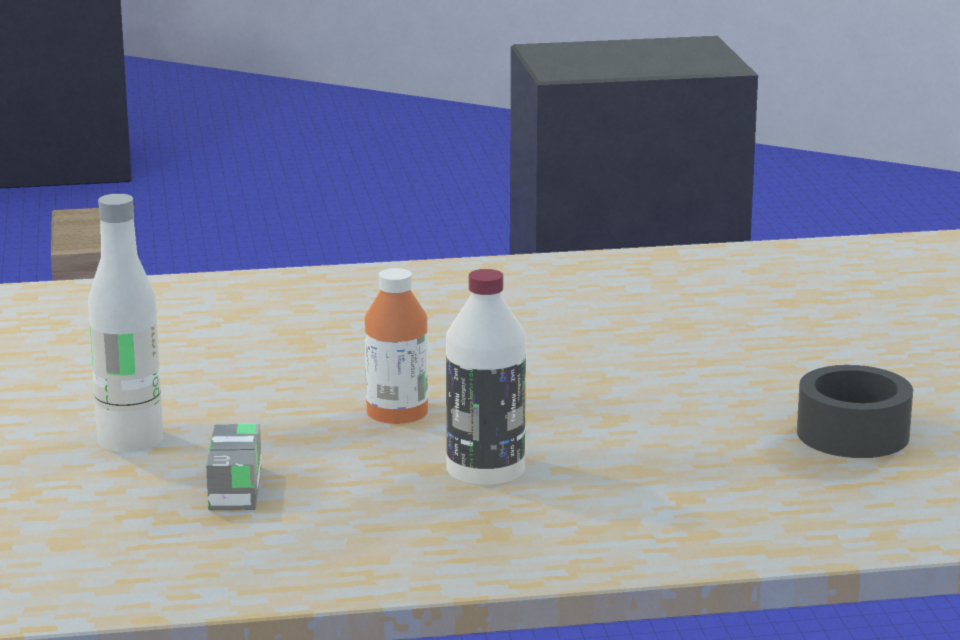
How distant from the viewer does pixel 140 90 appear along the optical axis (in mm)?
5529

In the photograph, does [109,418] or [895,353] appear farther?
[895,353]

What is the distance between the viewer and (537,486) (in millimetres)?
2005

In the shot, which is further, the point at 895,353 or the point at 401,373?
the point at 895,353

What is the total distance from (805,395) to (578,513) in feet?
0.853

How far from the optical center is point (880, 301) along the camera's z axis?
2.421 metres

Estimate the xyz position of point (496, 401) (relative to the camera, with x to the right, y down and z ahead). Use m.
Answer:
(0.014, 0.071, 1.981)

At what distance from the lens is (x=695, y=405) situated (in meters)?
2.169

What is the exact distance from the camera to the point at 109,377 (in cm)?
204.6

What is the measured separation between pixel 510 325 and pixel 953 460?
424 mm

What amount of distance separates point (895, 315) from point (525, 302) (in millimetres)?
386

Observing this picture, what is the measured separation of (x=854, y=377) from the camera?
2127 millimetres

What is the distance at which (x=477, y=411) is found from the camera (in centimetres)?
198.4

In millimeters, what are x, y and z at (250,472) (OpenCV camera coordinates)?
(-195, 130, 1948)

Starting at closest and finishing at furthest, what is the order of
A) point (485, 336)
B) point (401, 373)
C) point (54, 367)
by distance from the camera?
point (485, 336), point (401, 373), point (54, 367)

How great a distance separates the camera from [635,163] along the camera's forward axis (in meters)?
3.276

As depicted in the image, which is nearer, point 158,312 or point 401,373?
point 401,373

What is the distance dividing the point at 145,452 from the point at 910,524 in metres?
0.682

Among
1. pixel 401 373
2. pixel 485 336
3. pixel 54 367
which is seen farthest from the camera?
pixel 54 367

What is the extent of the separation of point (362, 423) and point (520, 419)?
19.1 cm

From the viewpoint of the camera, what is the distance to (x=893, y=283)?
2.471 metres

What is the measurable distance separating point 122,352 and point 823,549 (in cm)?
63.9

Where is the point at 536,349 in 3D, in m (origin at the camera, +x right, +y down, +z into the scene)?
(0.057, 0.030, 2.298)
